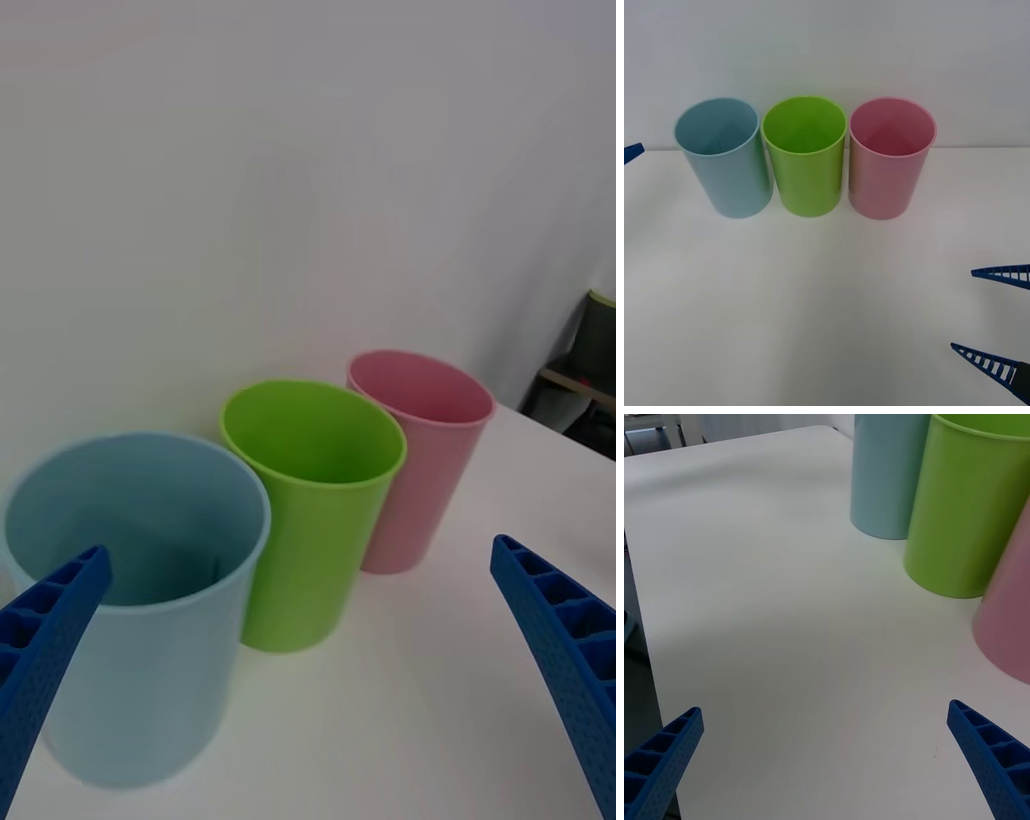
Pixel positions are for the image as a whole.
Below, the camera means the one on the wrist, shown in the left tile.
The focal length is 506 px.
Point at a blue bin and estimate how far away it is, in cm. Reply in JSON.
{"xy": [128, 666], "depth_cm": 28.7}
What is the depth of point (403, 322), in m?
0.782
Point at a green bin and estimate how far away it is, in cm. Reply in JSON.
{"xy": [310, 551], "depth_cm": 40.5}
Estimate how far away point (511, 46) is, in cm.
66.5
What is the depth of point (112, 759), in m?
0.344
